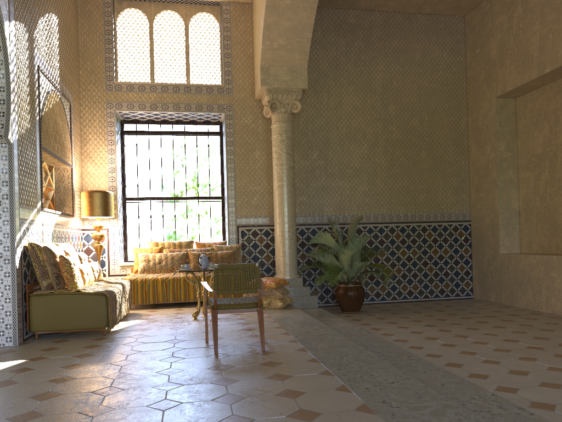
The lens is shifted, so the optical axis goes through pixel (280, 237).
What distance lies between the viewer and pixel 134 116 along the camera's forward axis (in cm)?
1316

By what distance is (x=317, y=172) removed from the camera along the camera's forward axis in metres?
13.5

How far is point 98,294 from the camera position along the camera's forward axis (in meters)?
8.03

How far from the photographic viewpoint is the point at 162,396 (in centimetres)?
477

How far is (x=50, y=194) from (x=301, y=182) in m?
6.29

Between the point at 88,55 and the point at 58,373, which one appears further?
the point at 88,55

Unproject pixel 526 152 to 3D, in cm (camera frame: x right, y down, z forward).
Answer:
(647, -226, 1281)

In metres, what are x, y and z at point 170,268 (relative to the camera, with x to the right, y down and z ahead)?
(-2.72, 0.74, 11.97)

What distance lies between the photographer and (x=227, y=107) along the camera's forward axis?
42.9 ft

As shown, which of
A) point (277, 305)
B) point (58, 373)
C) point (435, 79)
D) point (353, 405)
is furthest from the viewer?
point (435, 79)

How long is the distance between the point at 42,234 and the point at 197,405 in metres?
5.97

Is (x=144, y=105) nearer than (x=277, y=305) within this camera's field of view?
No

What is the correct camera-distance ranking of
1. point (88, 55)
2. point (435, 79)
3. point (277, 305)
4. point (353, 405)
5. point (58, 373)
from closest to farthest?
point (353, 405) < point (58, 373) < point (277, 305) < point (88, 55) < point (435, 79)

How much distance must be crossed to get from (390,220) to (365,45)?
501cm

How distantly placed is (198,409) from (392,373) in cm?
220

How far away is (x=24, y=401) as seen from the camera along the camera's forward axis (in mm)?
4754

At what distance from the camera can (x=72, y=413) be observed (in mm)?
4378

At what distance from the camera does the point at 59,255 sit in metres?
8.00

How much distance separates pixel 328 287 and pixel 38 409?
31.8ft

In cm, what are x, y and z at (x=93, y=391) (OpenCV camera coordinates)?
(-194, 158, 502)

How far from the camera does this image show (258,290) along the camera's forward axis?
264 inches

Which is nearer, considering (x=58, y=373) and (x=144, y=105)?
(x=58, y=373)

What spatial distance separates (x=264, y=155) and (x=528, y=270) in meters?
7.32
